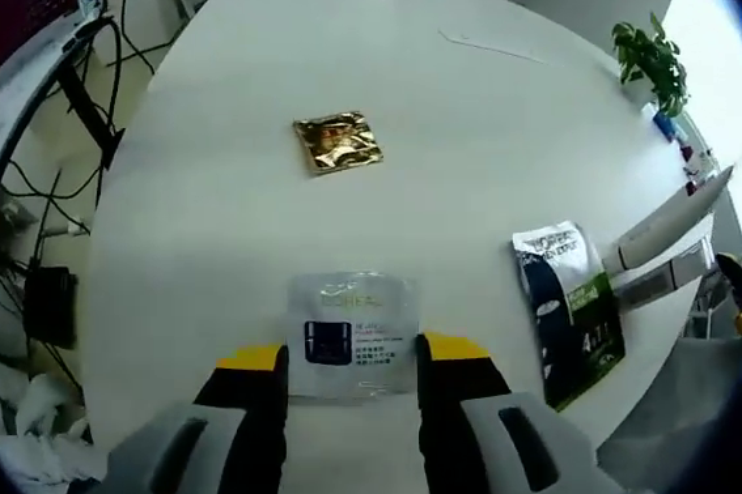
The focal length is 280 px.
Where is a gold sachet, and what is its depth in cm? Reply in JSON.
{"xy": [339, 143], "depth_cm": 22.7}
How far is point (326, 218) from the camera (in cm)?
19.4
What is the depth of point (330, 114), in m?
0.248
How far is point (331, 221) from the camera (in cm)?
19.3
